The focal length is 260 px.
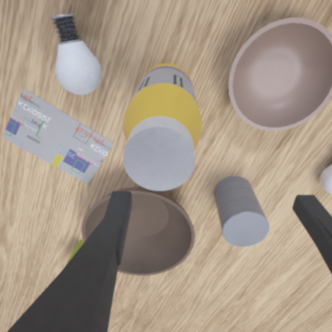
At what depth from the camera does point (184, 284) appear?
13.17 inches

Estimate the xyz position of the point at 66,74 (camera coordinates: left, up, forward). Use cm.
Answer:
(6.8, 6.2, 18.3)

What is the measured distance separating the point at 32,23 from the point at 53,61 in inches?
1.10

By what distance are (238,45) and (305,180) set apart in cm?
14.5

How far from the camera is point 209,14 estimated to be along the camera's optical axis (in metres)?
0.190

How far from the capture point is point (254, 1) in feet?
0.609

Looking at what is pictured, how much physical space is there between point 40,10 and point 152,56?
8.6 centimetres

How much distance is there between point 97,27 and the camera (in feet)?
0.645

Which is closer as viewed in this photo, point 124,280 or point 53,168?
point 53,168

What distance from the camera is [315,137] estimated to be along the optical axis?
0.233 meters

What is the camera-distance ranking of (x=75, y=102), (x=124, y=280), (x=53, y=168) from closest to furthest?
(x=75, y=102) → (x=53, y=168) → (x=124, y=280)

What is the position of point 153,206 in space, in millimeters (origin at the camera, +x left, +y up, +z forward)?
(13, -41, 270)

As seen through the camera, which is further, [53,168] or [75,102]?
[53,168]

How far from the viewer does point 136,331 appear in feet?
1.269

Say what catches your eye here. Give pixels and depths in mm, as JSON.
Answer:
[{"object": "cylinder", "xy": [240, 212], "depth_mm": 208}, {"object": "card", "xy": [56, 137], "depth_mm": 240}, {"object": "bulb", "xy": [74, 59], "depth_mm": 181}, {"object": "bottle", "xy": [161, 135], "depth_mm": 104}, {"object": "bowl", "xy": [284, 74], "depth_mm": 205}]

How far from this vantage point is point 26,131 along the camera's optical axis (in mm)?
238

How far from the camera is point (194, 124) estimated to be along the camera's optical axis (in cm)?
12.8

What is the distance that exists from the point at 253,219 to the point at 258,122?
7.8cm
